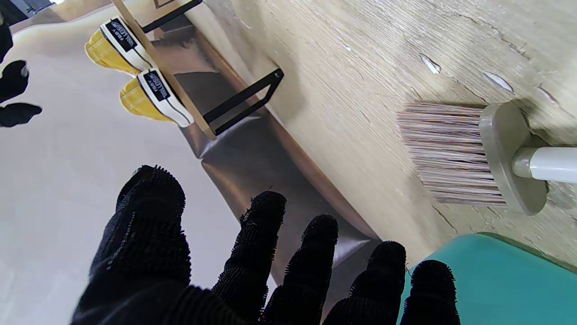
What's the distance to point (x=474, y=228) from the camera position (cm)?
22.6 cm
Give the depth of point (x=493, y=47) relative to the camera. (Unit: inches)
5.2 in
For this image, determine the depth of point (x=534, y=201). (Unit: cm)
14.2 cm
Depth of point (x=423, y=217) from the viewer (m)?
0.291 m
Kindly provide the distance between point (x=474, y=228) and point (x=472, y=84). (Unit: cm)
14.2 cm
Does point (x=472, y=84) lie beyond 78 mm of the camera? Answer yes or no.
Yes
